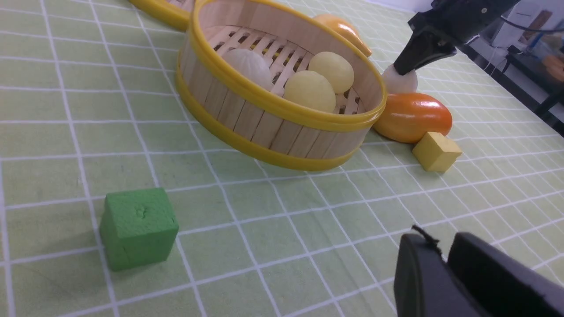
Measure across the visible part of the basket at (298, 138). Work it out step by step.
Actual size ≈ 19.1 cm
Edge pixels: (186, 40), (368, 130)
Size in pixels = √((368 - 186)² + (130 - 40)²) = 203 px
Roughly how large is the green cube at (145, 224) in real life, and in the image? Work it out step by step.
Actual size ≈ 4.8 cm
Edge pixels: (100, 235), (175, 218)
Size in pixels = √((175 - 100)² + (235 - 218)²) = 77 px
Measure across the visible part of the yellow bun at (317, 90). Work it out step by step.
Actual size ≈ 4.9 cm
Edge pixels: (286, 82), (335, 96)
Size in pixels = √((335 - 286)² + (96 - 82)²) = 51 px
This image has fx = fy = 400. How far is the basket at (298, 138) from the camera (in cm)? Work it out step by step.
Depth = focal length · actual size / size in pixels = 400 · 19.1 / 203 = 37.6 cm
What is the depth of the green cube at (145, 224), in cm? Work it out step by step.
Depth = focal length · actual size / size in pixels = 400 · 4.8 / 77 = 24.9 cm
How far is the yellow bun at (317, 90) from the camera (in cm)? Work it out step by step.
Depth = focal length · actual size / size in pixels = 400 · 4.9 / 51 = 38.4 cm
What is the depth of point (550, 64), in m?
1.126
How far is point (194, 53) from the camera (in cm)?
35.4
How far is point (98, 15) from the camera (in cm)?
42.1
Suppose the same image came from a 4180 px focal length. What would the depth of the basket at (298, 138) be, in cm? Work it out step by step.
Depth = focal length · actual size / size in pixels = 4180 · 19.1 / 203 = 393.3 cm
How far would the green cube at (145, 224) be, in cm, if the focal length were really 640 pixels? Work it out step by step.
Depth = focal length · actual size / size in pixels = 640 · 4.8 / 77 = 39.9 cm
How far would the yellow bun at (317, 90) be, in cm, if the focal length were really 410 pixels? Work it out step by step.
Depth = focal length · actual size / size in pixels = 410 · 4.9 / 51 = 39.4 cm
